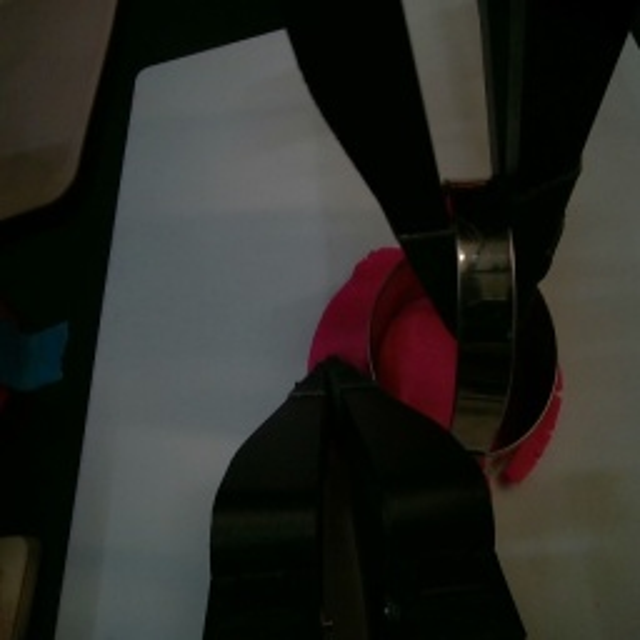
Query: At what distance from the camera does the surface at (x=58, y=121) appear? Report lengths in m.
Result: Roughly 0.260 m.
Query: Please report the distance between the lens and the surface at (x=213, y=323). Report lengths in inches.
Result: Its depth is about 7.1 in.
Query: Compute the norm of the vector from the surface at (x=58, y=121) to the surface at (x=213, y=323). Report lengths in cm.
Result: My estimate is 18.3 cm.
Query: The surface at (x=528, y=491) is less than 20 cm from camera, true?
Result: Yes.
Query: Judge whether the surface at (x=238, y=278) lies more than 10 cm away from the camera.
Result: Yes.
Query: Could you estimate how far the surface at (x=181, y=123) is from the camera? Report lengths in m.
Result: It's 0.227 m away.
